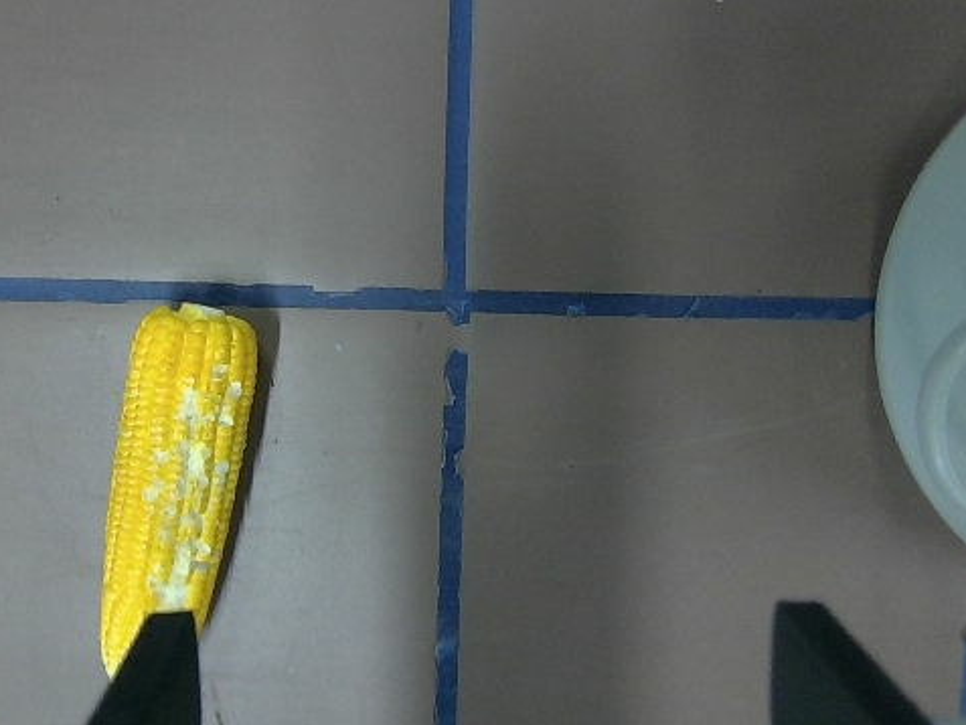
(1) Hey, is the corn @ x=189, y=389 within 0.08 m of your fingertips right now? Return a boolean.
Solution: false
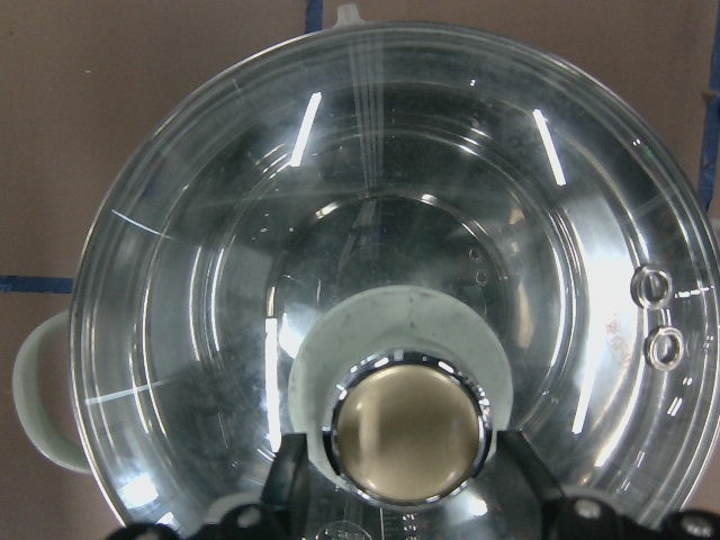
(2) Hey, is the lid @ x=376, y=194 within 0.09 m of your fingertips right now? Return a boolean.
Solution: false
